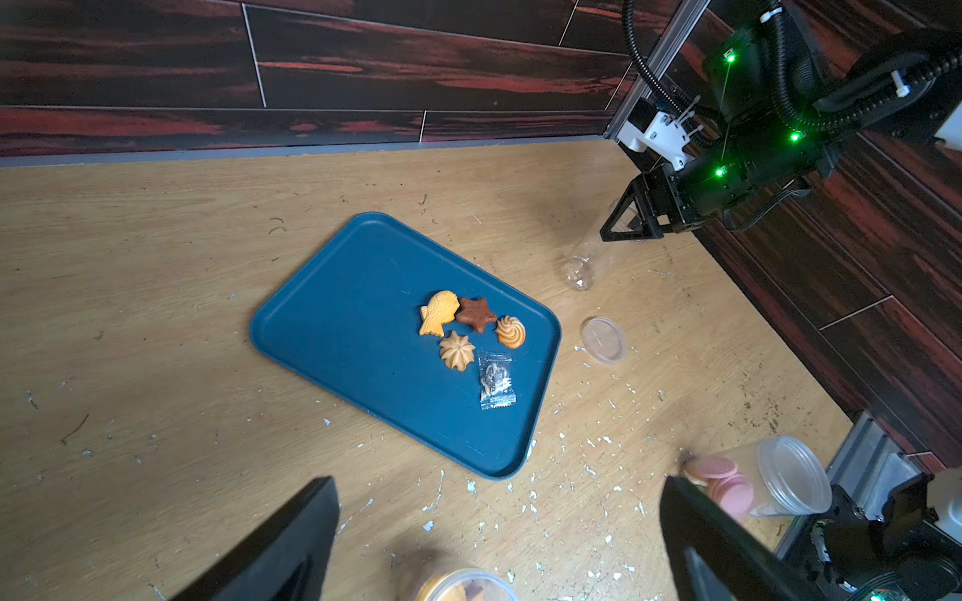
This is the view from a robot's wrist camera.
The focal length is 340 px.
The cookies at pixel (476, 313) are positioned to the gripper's left.
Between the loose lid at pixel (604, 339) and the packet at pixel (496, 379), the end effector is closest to the packet.
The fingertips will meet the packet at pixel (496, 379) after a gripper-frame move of 0.2 inches to the right, 6.2 inches down and 9.6 inches forward.
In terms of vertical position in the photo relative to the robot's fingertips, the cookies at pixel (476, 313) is further up.
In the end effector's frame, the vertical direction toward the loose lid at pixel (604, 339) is down.
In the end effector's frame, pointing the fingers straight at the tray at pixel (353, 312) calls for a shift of 6.2 inches to the left and 3.7 inches down.
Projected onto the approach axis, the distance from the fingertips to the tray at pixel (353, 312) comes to 10.9 inches.
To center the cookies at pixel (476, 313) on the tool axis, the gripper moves 0.8 inches to the left and 4.3 inches down.
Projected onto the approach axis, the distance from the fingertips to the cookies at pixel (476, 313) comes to 12.0 inches.
